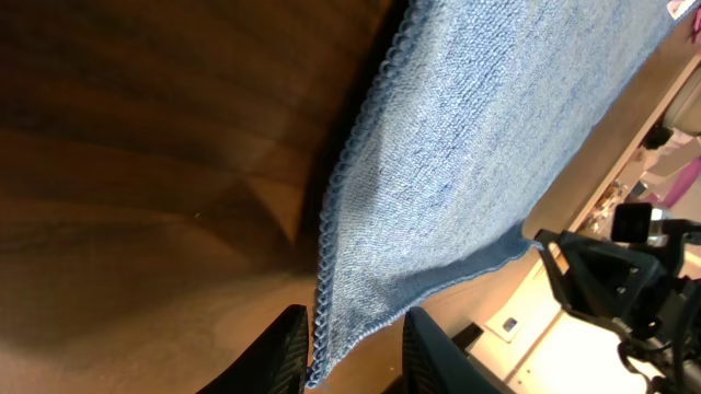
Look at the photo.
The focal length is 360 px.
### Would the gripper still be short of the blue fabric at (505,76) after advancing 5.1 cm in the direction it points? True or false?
true

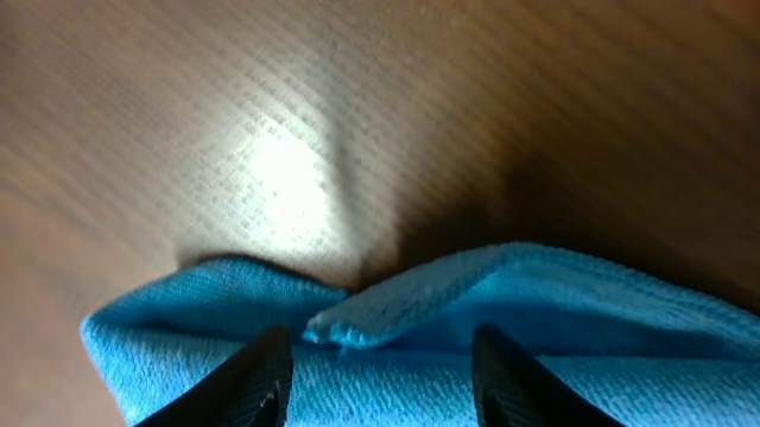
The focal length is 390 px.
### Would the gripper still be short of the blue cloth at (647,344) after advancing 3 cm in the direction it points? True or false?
false

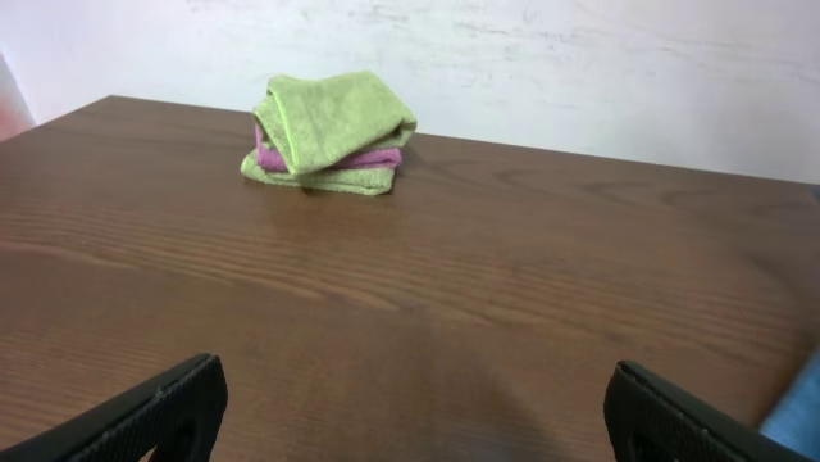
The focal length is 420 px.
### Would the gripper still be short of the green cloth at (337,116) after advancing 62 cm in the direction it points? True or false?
false

